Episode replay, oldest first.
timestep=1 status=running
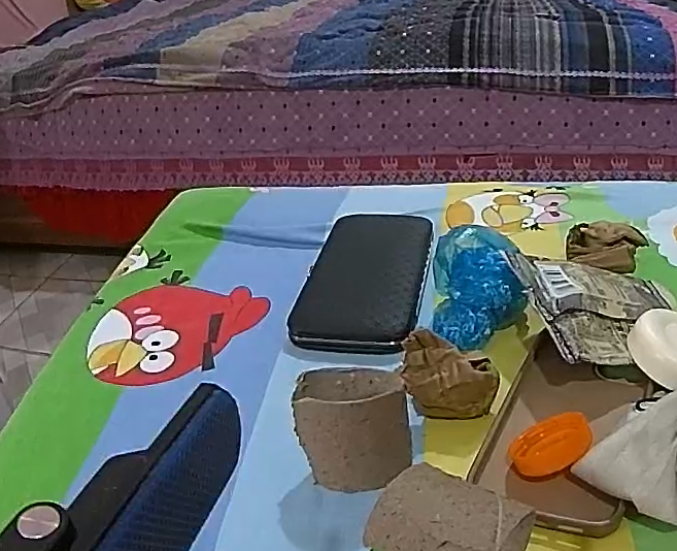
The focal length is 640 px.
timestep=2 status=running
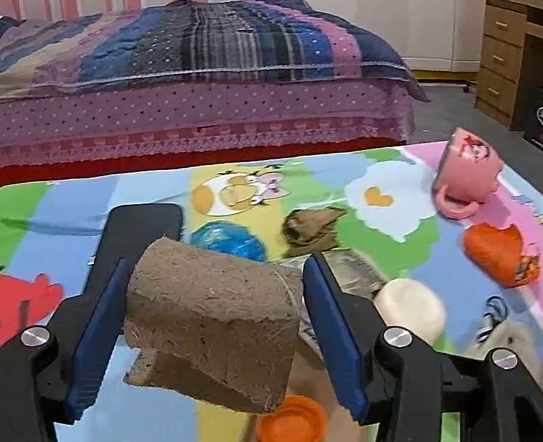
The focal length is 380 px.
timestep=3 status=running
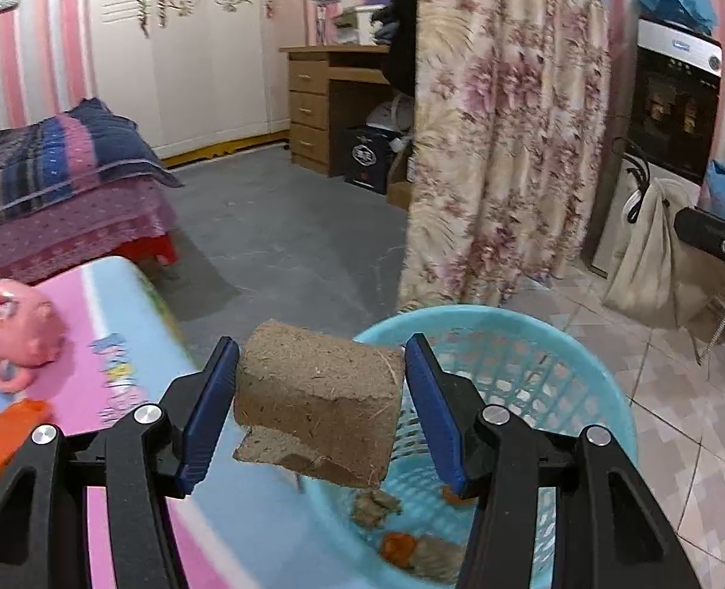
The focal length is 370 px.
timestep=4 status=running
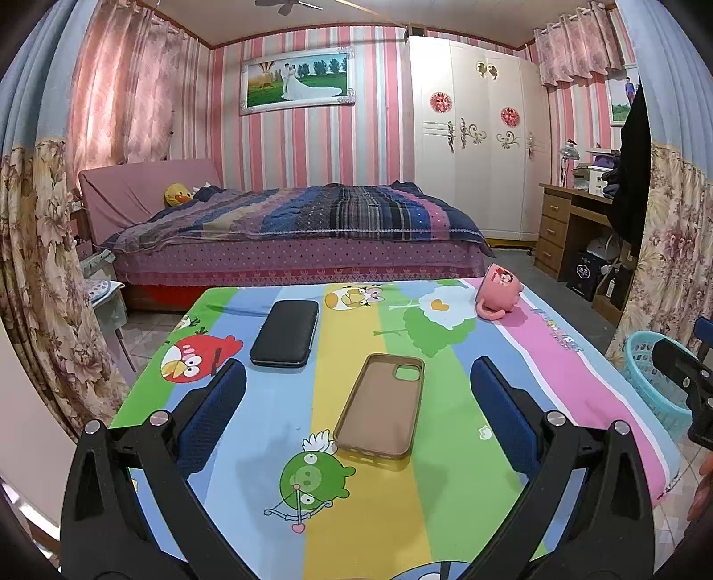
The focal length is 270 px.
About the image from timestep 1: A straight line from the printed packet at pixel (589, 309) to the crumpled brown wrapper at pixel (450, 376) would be 9.2 cm long.
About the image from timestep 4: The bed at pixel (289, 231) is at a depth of 116.2 cm.
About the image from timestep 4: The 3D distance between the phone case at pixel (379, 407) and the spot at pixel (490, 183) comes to 269.7 cm.
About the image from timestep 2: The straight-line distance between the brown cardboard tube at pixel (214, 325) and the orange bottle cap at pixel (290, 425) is 14.4 cm.
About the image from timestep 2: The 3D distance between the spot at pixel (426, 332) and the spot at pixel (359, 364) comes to 21.2 cm.
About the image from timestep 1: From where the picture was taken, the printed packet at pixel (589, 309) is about 34.2 cm away.
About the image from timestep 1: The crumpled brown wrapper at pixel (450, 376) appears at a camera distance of 32.4 cm.
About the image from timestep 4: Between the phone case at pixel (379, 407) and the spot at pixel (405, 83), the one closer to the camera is the phone case at pixel (379, 407).
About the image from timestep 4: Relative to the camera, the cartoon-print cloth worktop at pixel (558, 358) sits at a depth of 31.8 cm.
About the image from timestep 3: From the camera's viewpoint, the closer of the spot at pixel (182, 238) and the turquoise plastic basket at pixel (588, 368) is the turquoise plastic basket at pixel (588, 368).
